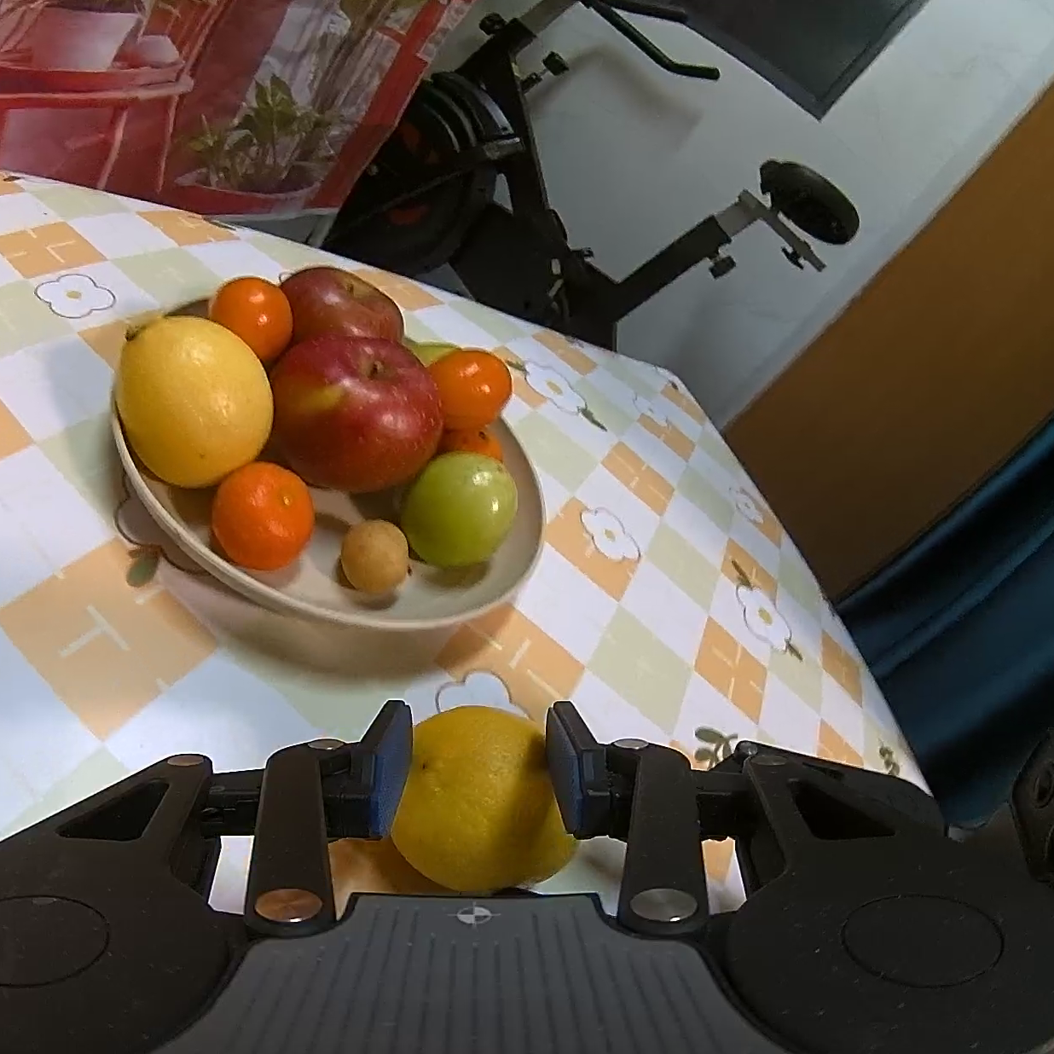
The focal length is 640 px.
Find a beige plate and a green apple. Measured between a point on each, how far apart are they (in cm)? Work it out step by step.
Beige plate: pixel (434, 596), depth ~ 25.2 cm
Green apple: pixel (457, 516), depth ~ 24.6 cm
Gap across the image ~ 3.2 cm
Depth gap = 25.2 - 24.6 = 0.6 cm
Total distance = sqrt(gap across the image**2 + depth gap**2) = sqrt(3.2**2 + 0.6**2) = 3.3 cm
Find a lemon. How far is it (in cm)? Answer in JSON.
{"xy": [192, 392], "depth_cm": 18.6}
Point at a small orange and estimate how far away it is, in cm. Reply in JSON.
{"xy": [263, 504], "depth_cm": 20.2}
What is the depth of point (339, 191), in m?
1.11
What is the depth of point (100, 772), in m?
0.15
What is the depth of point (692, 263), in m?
1.02
